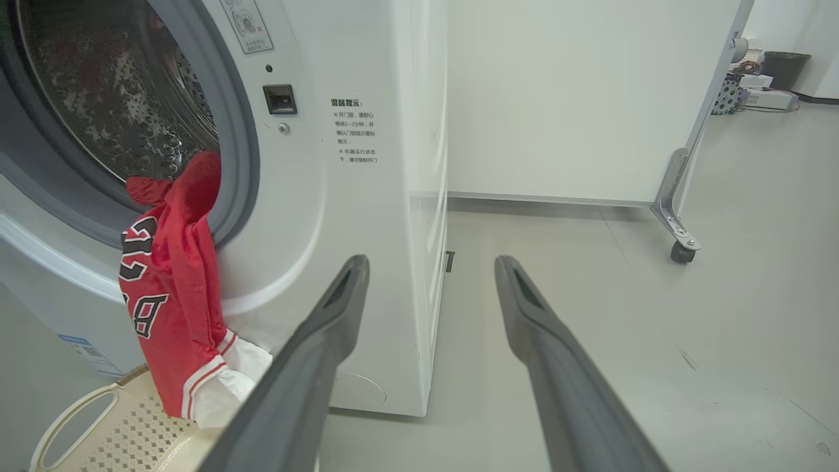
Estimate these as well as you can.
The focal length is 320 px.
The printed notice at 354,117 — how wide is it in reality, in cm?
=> 3.1 cm
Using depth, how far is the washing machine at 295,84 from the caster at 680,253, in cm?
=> 88.4 cm
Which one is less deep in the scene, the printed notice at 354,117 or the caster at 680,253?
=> the printed notice
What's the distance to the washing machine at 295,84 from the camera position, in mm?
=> 224 mm
